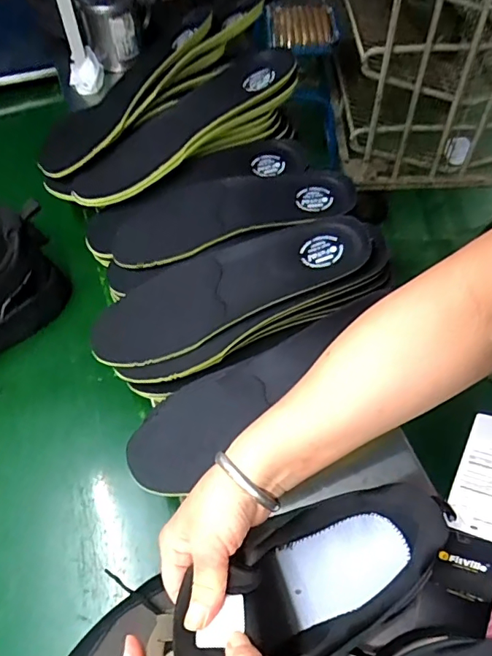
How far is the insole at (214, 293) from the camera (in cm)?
50.0
